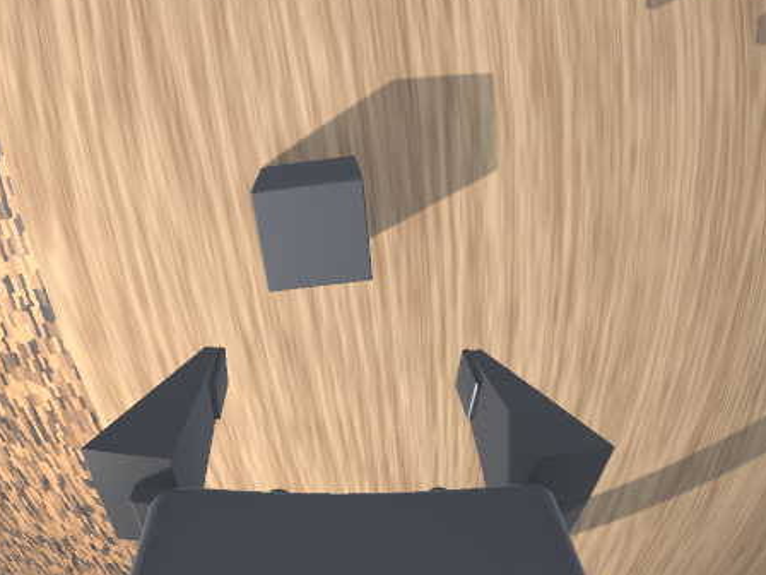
Determine the lateral and vertical displacement of the end effector required to align it with the point at (274,420) in the gripper's own frame. I need it in centimeters. Round it. Return JSON. Positive means right and down. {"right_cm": -4, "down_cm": 15}
What three-part shift, in the hand's frame, reaches the block? I need it in centimeters. Round it. Return JSON. Count right and down and forward as positive. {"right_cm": -1, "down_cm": -2, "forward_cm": 9}
For alignment with the point at (445,11), how should the TCP move across and up or down in its own frame? I need it in centimeters. Round it. Return JSON. Use signs: + is right and down. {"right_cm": 6, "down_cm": -12}
